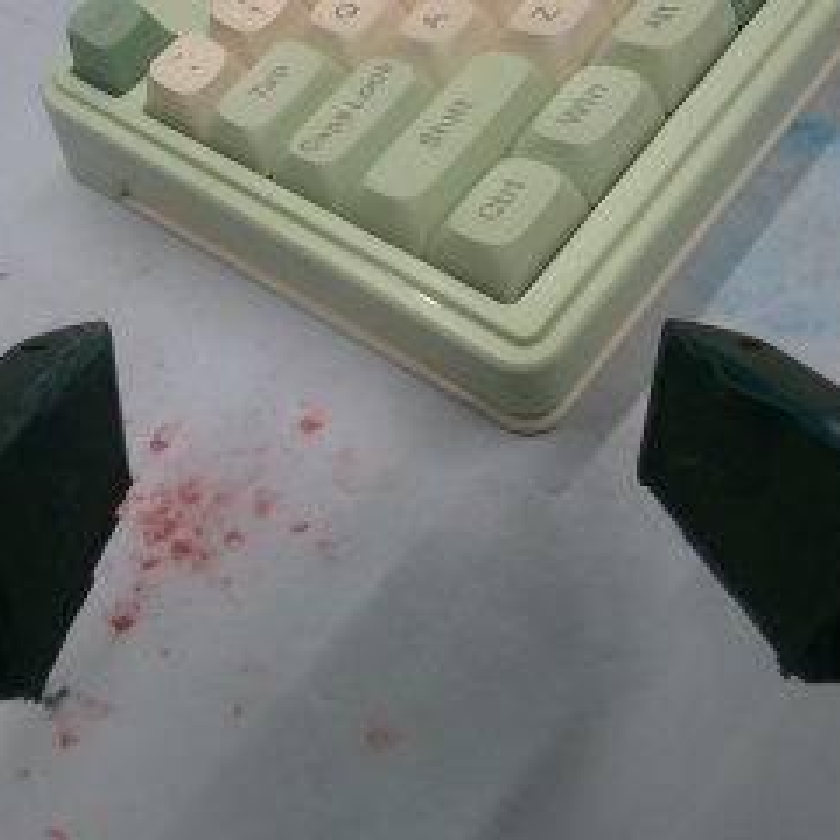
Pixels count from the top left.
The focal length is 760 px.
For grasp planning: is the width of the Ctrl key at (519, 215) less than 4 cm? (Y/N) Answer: Y
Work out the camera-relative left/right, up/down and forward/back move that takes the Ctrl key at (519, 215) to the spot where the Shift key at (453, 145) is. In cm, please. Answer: 0.9 cm left; 1.5 cm up; 0.9 cm forward
